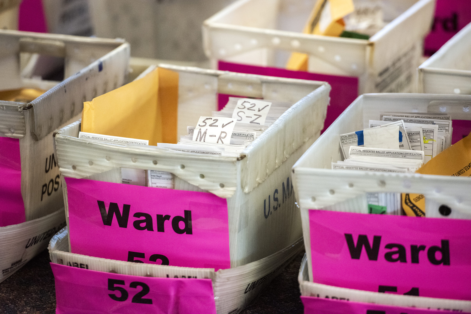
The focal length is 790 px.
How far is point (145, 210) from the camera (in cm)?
105.1
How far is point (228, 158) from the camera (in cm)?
100.7
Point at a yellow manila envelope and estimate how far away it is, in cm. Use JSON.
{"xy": [137, 109], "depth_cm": 128.5}
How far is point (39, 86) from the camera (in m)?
1.559
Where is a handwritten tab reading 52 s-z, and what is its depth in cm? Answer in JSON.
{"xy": [251, 111], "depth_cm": 122.8}
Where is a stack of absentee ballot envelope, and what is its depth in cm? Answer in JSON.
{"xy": [395, 151], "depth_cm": 108.6}
